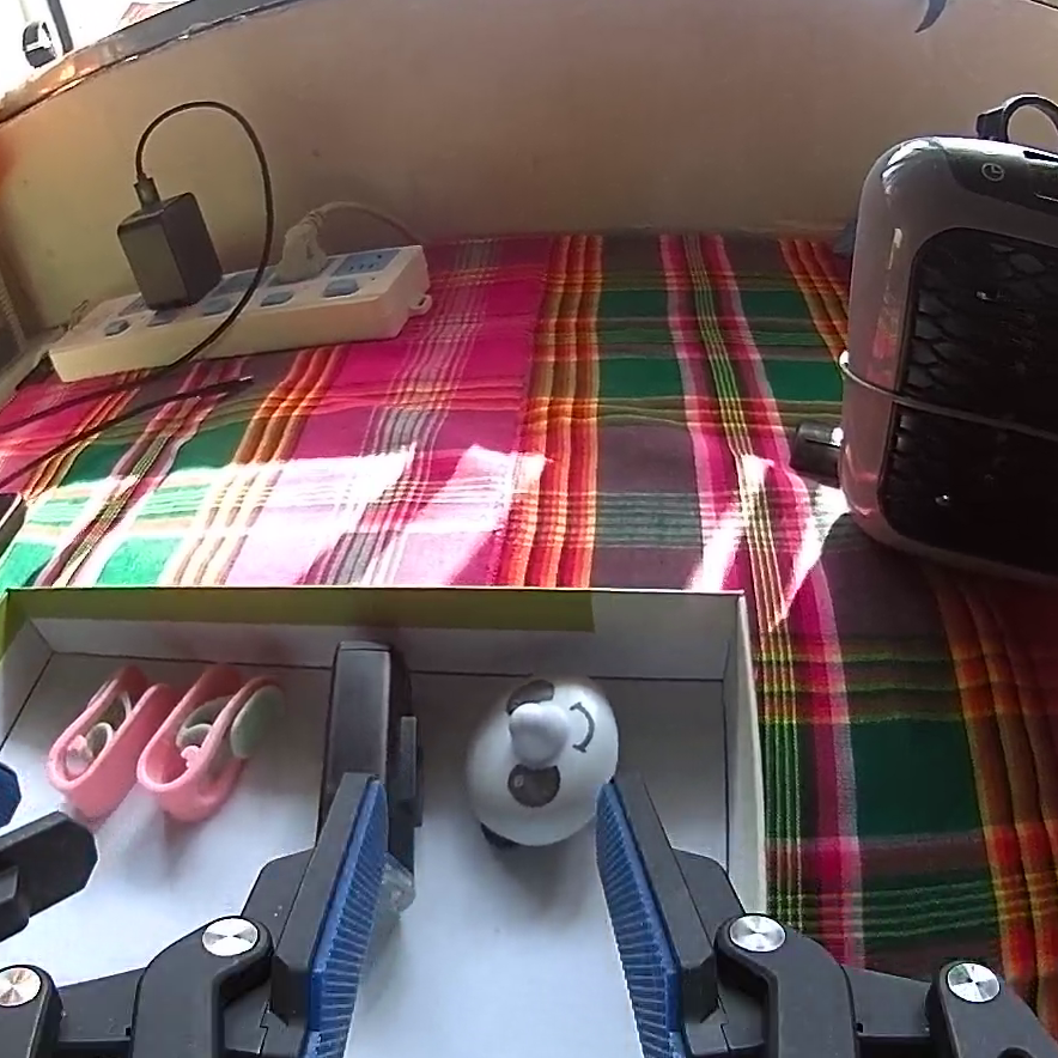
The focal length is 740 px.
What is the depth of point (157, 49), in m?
0.359
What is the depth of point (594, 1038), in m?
0.139
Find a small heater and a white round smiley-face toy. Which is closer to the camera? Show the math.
Small heater: at (1038, 312), depth ~ 13.4 cm
White round smiley-face toy: at (539, 760), depth ~ 16.5 cm
Comparison: 13.4 < 16.5
Answer: small heater
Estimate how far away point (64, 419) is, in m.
0.389
